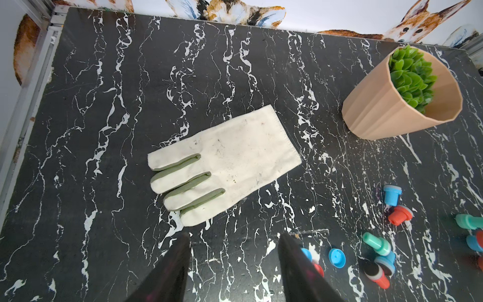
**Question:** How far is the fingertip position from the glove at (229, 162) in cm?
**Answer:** 20.7 centimetres

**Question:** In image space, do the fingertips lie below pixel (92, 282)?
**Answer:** no

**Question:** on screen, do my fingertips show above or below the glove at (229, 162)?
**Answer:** below

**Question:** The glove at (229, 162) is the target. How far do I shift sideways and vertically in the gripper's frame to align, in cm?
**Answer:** 1.1 centimetres to the left and 7.0 centimetres down

